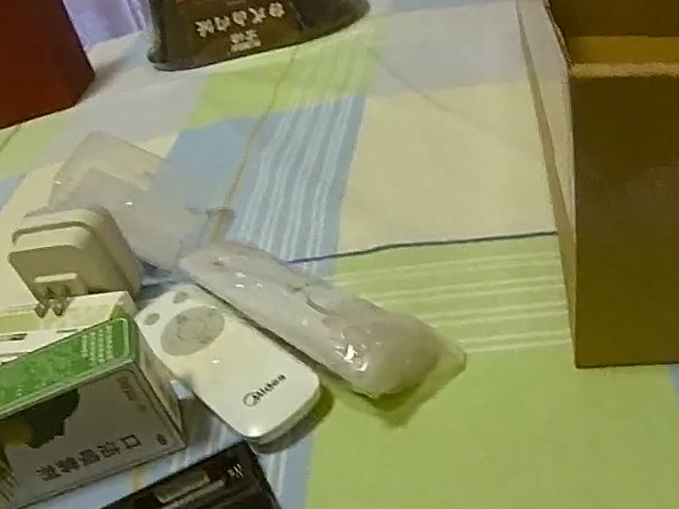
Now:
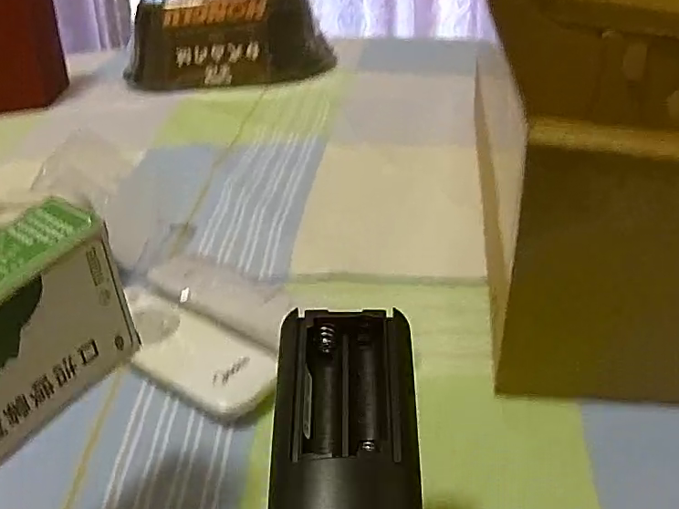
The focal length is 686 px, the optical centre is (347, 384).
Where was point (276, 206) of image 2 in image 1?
[318, 175]
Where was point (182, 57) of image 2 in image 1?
[204, 28]
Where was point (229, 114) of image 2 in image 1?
[261, 81]
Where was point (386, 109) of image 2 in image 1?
[427, 49]
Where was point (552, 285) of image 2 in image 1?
[624, 243]
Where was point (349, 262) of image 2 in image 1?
[402, 228]
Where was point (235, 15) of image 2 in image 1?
out of view
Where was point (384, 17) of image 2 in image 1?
out of view
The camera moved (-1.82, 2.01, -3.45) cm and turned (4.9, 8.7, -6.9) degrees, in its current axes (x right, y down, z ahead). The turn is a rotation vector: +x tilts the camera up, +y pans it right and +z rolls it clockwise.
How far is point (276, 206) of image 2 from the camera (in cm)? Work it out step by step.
In image 1: (318, 175)
Lens distortion: too large to triangulate
Estimated depth ≈ 43.1 cm
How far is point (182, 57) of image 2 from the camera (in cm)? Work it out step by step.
In image 1: (204, 28)
Lens distortion: too large to triangulate
Estimated depth ≈ 57.0 cm
